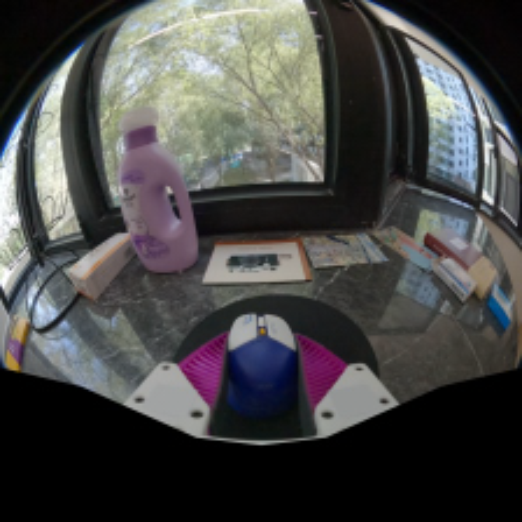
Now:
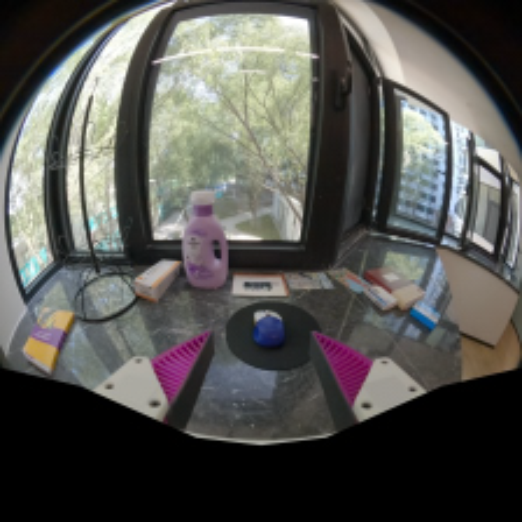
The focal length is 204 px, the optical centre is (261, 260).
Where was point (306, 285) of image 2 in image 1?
[341, 257]
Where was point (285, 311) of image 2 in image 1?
[301, 317]
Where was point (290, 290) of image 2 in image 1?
[312, 267]
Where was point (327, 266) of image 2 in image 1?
[370, 224]
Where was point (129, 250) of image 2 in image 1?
[83, 228]
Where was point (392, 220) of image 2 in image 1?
[429, 174]
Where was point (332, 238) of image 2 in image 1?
[376, 178]
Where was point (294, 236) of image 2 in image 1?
[315, 176]
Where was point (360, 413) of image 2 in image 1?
on the gripper
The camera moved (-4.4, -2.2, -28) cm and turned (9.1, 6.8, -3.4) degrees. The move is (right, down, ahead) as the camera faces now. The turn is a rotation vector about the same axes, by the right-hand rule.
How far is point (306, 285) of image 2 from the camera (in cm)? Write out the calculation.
Match in image 1: (341, 257)
Lens distortion: small
Without the rotation = (341, 257) rotated by (-9.1, -6.8, 3.4) degrees = (314, 293)
Disparity in x = 314 - 306 = 8 px, too small to triangulate
Depth by eye ≈ 62.2 cm
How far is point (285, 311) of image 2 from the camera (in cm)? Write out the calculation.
Match in image 1: (301, 317)
Lens distortion: small
Without the rotation = (301, 317) rotated by (-9.1, -6.8, 3.4) degrees = (273, 354)
Disparity in y = 354 - 311 = 43 px
Pixels from centre = 354 - 260 = 94 px
Depth = (focal length × move down - pixels from centre × move ahead) / disparity = (204 × (-2.2) - 94 × (-28)) / 43 = (-448.8 - (-2632)) / 43 = 2183.2 / 43 = 50.8 cm
